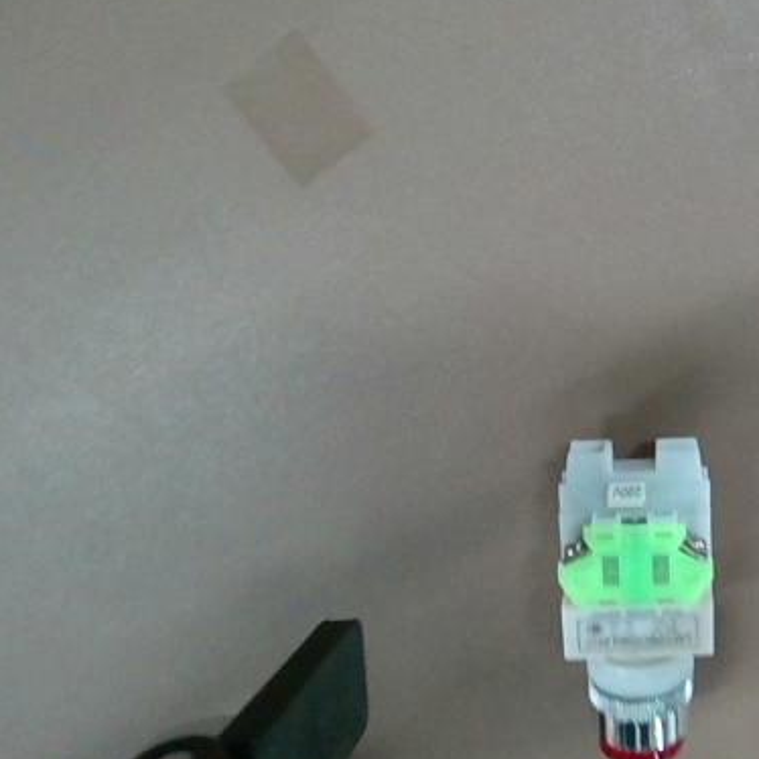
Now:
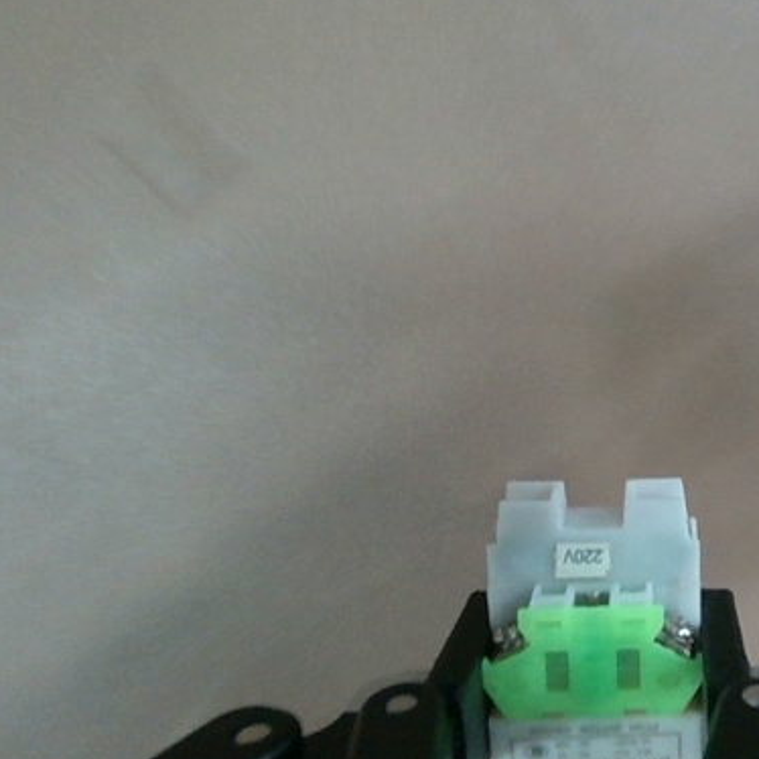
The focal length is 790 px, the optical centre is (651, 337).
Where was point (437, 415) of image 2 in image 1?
[527, 408]
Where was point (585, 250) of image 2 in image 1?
[697, 251]
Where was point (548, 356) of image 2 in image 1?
[648, 357]
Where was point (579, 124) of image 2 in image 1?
[704, 122]
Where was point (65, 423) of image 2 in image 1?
[157, 381]
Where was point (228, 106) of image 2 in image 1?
[360, 76]
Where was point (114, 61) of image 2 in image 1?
[257, 25]
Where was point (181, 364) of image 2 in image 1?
[278, 331]
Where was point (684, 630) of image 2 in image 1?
moved
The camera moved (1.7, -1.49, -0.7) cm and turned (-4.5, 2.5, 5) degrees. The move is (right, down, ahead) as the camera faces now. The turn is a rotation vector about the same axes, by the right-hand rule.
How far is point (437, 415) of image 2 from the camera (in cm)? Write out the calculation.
Match in image 1: (527, 408)
Lens distortion: small
Without the rotation = (527, 408) rotated by (4.5, -2.5, -5) degrees = (496, 358)
Parallax in x = 496 - 437 = 59 px
Pixels from centre = 496 - 651 = -155 px
Depth = (focal length × move right - pixels from centre × move ahead) / parallax = (790 × 1.7 - (-155) × (-0.7)) / 59 = (1343 - 108.5) / 59 = 1234.5 / 59 = 20.9 cm
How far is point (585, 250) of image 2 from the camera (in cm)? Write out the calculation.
Match in image 1: (697, 251)
Lens distortion: small
Without the rotation = (697, 251) rotated by (4.5, -2.5, -5) degrees = (652, 186)
Parallax in x = 652 - 585 = 67 px
Pixels from centre = 652 - 651 = 1 px
Depth = (focal length × move right - pixels from centre × move ahead) / parallax = (790 × 1.7 - 1 × (-0.7)) / 67 = (1343 - (-0.7)) / 67 = 1343.7 / 67 = 20.1 cm
